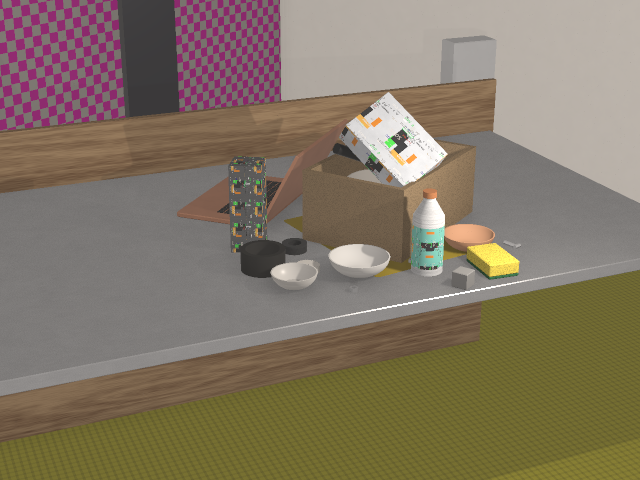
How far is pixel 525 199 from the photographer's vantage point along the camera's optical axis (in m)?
2.712

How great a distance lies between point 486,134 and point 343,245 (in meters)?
1.031

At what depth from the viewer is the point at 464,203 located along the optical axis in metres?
2.573

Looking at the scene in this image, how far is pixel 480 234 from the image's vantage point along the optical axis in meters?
2.439

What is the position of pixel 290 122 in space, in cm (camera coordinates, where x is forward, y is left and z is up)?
(301.0, 8.4, 33.6)

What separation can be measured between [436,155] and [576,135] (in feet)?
8.775

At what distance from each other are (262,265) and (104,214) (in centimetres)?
56.0

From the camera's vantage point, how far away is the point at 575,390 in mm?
3273

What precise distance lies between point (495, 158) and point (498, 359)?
76.3cm

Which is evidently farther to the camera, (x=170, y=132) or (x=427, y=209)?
(x=170, y=132)

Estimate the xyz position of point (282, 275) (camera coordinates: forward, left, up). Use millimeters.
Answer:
(2235, 80, -75)

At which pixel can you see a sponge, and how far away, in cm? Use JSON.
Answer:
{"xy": [492, 261], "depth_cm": 225.2}

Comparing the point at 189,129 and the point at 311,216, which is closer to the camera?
the point at 311,216

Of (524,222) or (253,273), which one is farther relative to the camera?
(524,222)

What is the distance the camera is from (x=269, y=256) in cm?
223.9

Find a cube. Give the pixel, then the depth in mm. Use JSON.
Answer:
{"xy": [463, 278], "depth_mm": 2191}

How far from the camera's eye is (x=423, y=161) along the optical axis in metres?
2.345

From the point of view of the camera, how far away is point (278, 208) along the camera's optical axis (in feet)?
8.436

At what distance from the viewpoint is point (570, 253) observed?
2.382 m
